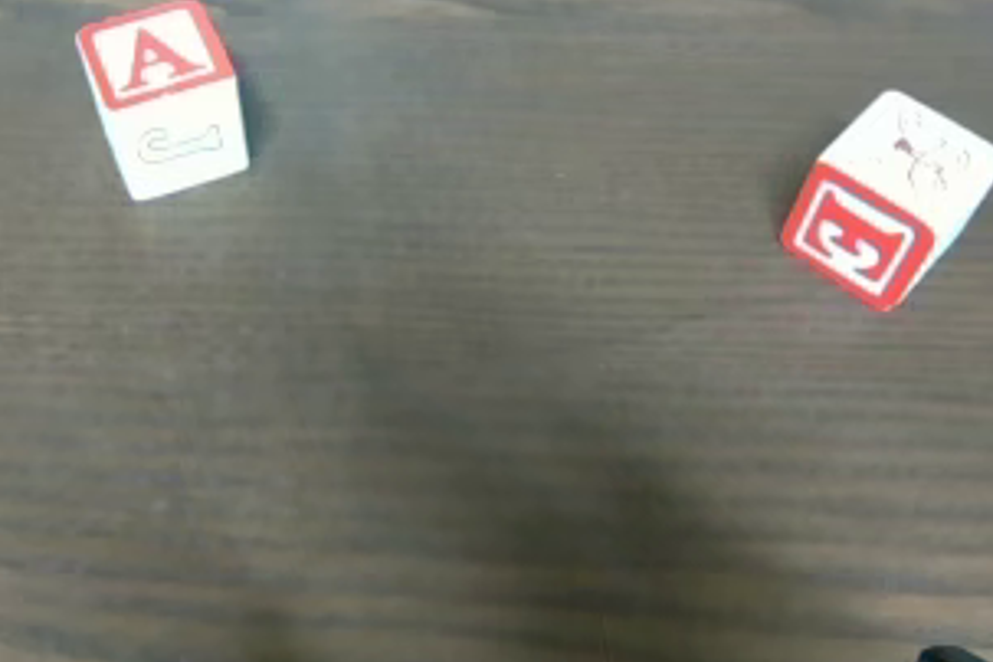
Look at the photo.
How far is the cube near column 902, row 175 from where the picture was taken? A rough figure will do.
Maybe 9 in.
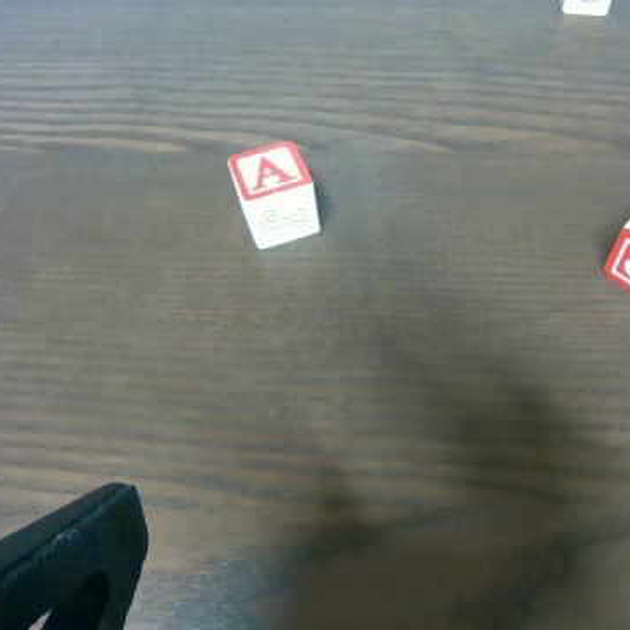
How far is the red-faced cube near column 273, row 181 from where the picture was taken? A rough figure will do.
Maybe 9 in.
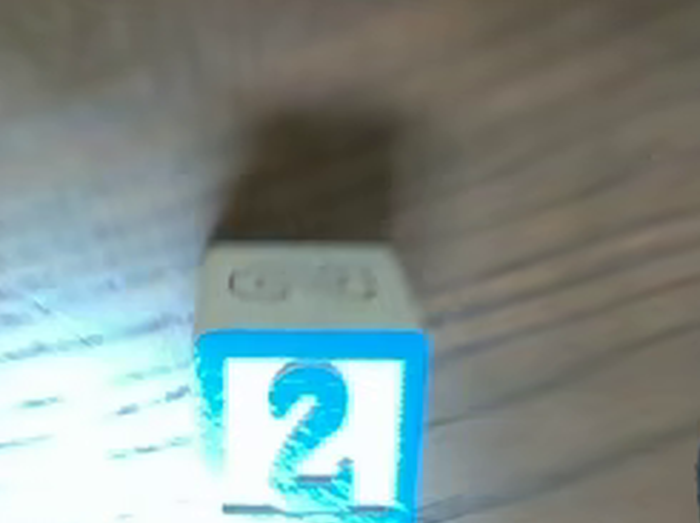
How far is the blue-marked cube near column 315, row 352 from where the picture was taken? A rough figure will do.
Maybe 4 in.
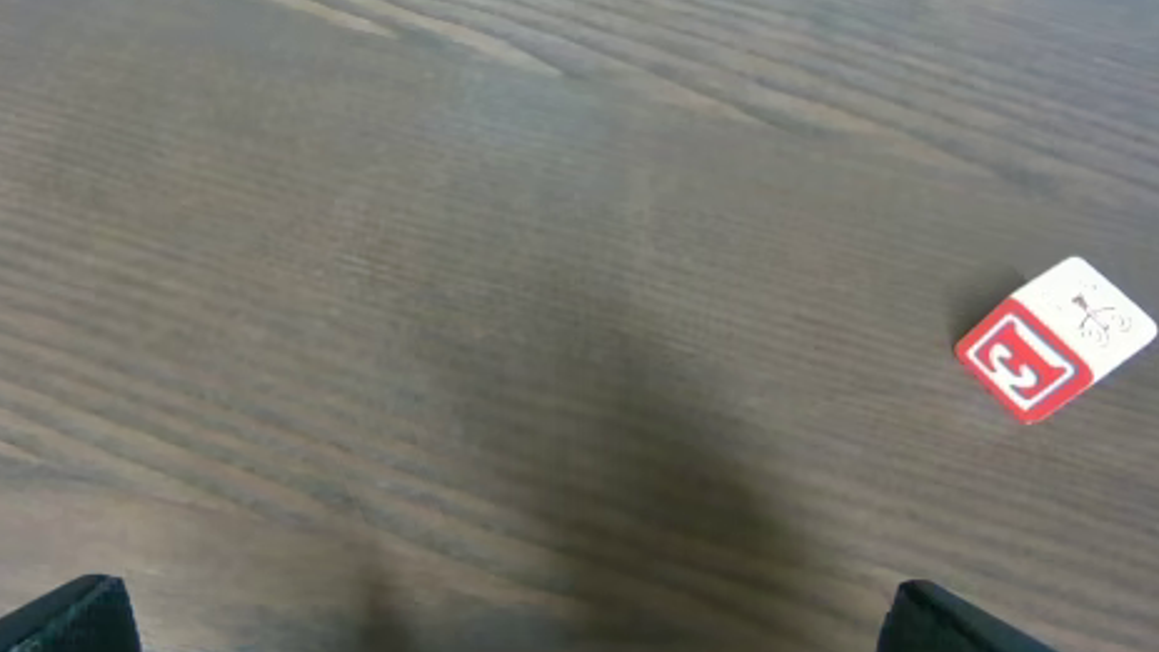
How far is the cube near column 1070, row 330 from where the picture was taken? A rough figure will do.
Maybe 8 in.
